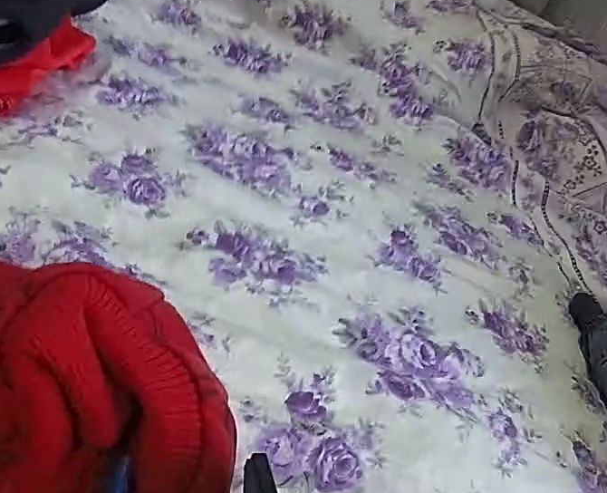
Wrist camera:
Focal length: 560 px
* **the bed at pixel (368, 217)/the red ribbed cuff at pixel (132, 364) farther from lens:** The bed.
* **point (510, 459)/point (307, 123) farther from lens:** Point (307, 123).
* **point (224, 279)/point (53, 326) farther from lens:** Point (224, 279).
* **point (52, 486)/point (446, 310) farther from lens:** Point (446, 310).
